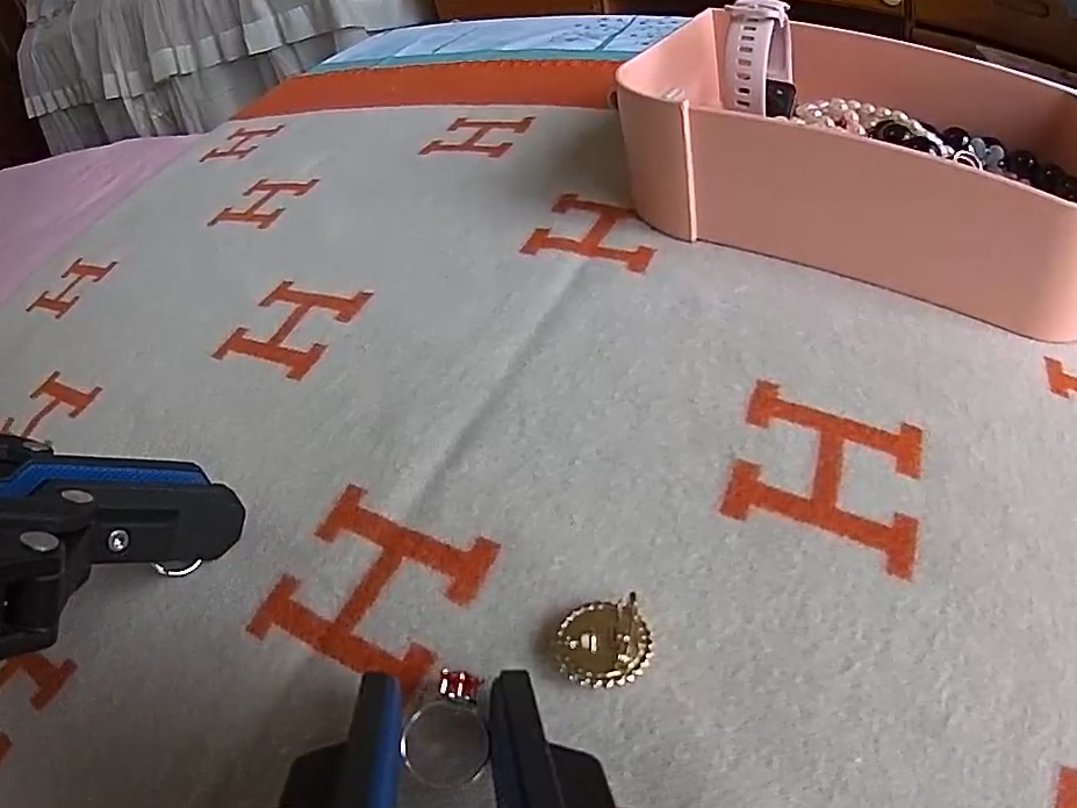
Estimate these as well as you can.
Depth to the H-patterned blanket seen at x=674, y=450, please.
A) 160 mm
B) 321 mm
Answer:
A)
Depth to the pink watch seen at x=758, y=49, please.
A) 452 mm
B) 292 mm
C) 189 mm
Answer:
C)
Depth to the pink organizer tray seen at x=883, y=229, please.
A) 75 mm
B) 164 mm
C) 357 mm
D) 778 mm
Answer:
B)
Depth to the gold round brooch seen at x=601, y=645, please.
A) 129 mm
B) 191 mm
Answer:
A)
